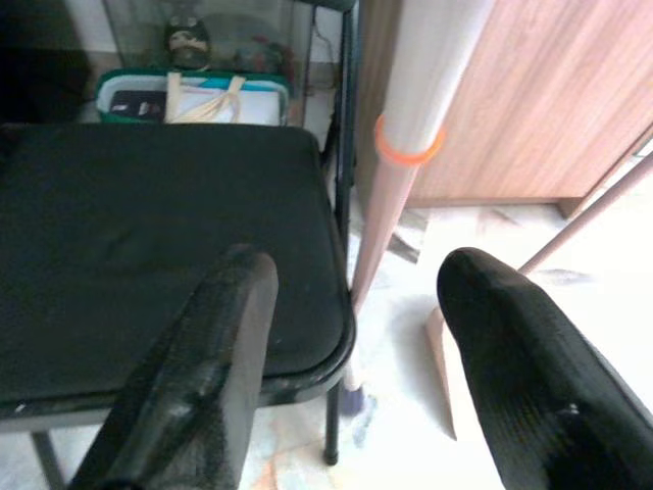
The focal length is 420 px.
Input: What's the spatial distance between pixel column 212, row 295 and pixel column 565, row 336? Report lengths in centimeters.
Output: 5.7 centimeters
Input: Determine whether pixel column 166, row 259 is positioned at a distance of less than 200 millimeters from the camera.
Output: no
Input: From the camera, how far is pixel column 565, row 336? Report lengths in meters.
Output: 0.063 meters
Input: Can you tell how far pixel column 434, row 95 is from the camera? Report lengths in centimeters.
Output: 12.0 centimeters
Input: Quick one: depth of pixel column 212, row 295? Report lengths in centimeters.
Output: 7.1 centimeters
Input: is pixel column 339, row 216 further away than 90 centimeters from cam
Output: no
